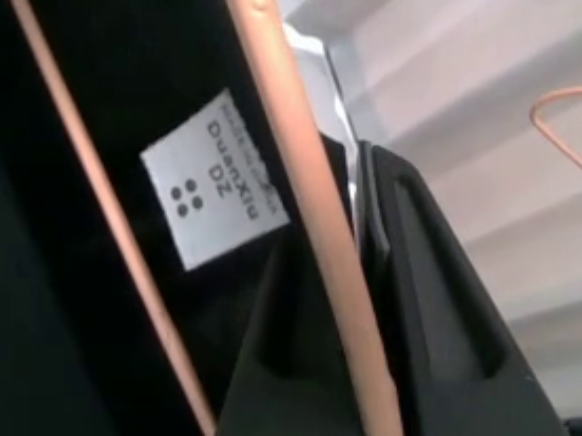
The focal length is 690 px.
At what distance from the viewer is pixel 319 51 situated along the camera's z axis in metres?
1.666

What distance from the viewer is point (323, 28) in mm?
1623

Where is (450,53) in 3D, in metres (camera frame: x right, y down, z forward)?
(0.330, -0.341, 1.402)

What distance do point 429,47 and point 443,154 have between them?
235 millimetres

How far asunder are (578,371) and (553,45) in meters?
0.580

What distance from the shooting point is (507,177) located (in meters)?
1.353

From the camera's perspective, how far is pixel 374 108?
159.2 cm

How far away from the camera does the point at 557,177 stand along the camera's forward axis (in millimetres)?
1261

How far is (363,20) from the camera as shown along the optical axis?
1.580 m

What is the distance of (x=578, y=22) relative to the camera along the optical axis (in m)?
1.154

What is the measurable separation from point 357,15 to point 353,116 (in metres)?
0.237

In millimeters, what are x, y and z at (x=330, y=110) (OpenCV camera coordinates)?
(92, -254, 1606)

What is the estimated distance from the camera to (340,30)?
162.4cm

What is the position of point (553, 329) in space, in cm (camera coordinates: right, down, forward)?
(47.9, 20.3, 125.2)

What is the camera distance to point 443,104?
133.6 centimetres
